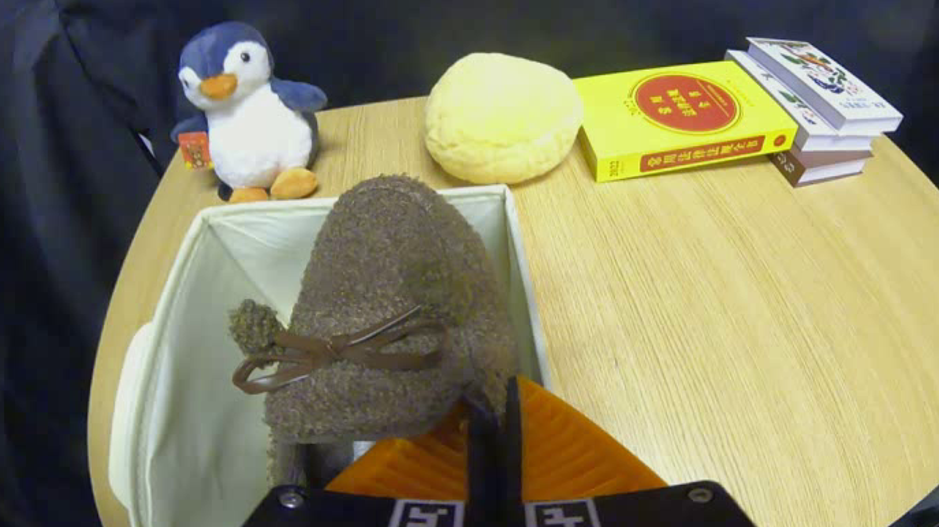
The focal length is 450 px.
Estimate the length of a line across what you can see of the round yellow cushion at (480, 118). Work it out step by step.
Real size ≈ 16.1 cm
Opposite edges: (424, 116), (581, 122)
Apparent size = √((581 - 424)² + (122 - 116)²) = 157 px
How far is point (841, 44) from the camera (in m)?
0.705
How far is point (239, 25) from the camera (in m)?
0.376
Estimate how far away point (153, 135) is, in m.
0.697
